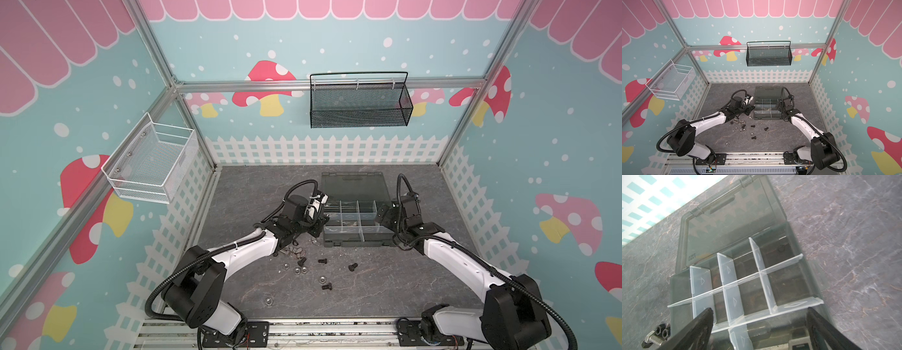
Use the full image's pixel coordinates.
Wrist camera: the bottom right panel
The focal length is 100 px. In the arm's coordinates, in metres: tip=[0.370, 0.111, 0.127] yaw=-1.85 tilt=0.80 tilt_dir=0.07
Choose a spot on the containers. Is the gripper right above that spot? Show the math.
Containers: pixel (753, 296)
Going straight down, the gripper lands at: (772, 305)
Gap right in the image ≈ -0.050 m
Gap up in the image ≈ 0.008 m
Image right, in the arm's axes = (cos(yaw), sin(yaw)) = (cos(-1.85), sin(-1.85)) = (-0.276, -0.961)
Image up, in the arm's axes = (-sin(yaw), cos(yaw)) = (0.961, -0.276)
Move = gap right * image right + gap up * image up = -0.050 * (-0.276, -0.961) + 0.008 * (0.961, -0.276) = (0.021, 0.046) m
New position = tip + move = (0.370, 0.111) + (0.021, 0.046) = (0.391, 0.157) m
Length of the move = sqrt(0.021^2 + 0.046^2) = 0.051 m
Lined up (within 0.02 m)? 0.051 >= 0.02, so no
